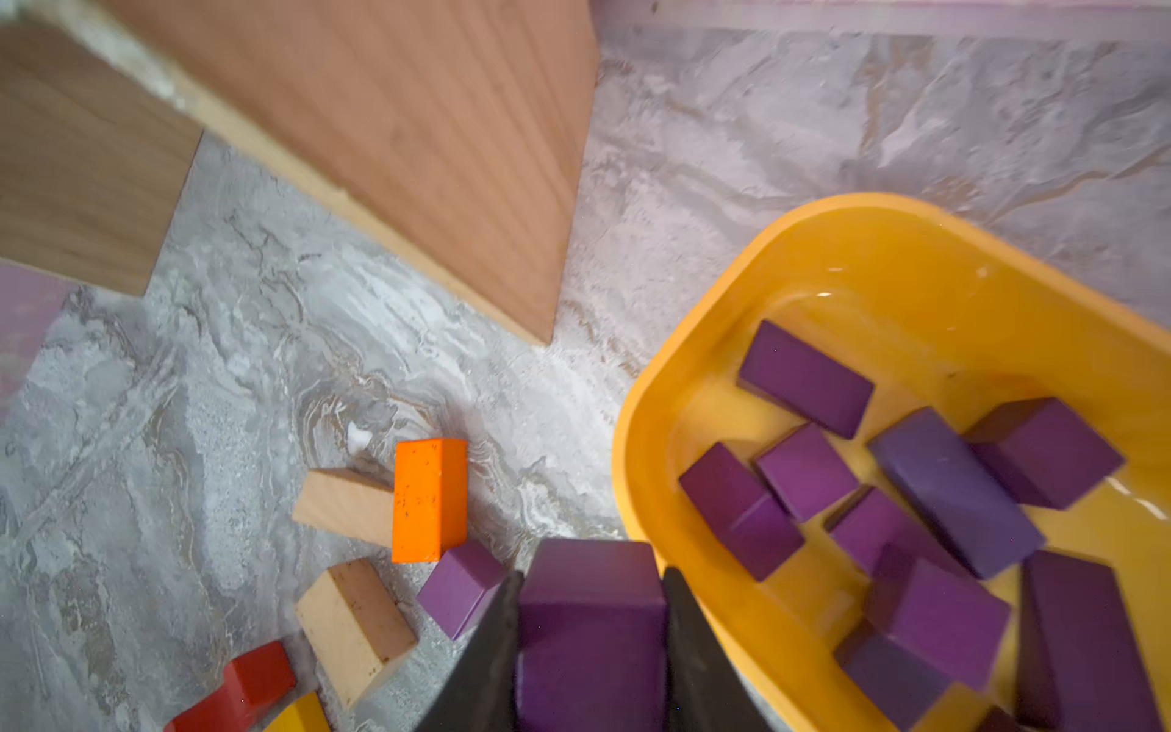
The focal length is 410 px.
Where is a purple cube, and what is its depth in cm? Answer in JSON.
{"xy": [787, 372], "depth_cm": 19.1}
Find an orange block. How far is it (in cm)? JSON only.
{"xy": [429, 461], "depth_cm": 22.5}
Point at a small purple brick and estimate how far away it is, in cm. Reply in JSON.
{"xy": [465, 577], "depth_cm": 20.6}
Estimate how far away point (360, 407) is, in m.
0.280
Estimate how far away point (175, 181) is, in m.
0.377
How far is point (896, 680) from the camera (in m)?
0.161
